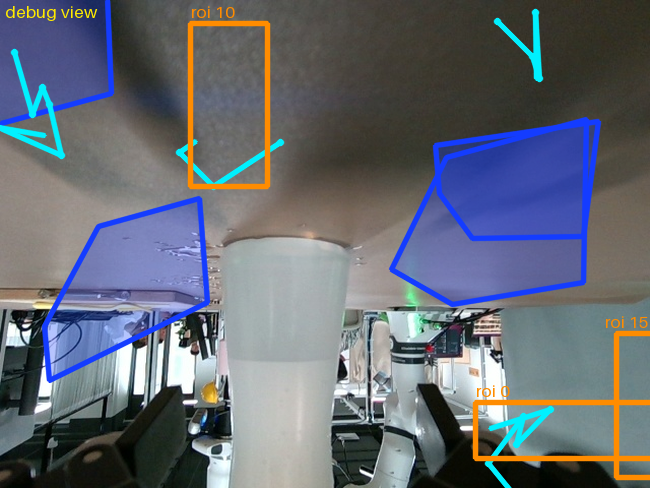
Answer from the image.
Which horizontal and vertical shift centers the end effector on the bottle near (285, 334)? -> Jog 0.9 centimeters left and 1.5 centimeters up.
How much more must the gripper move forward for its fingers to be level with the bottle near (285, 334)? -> It's 2.5 centimeters.
